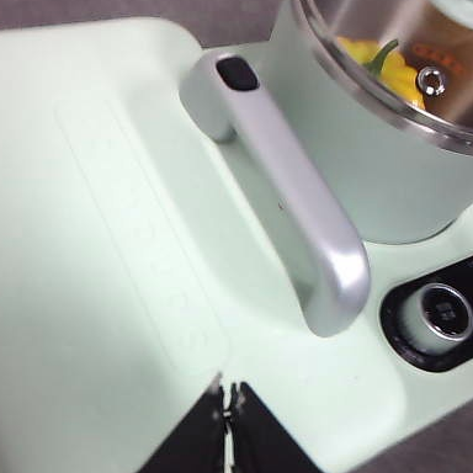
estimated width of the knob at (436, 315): 3.8 cm
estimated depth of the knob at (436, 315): 28.4 cm
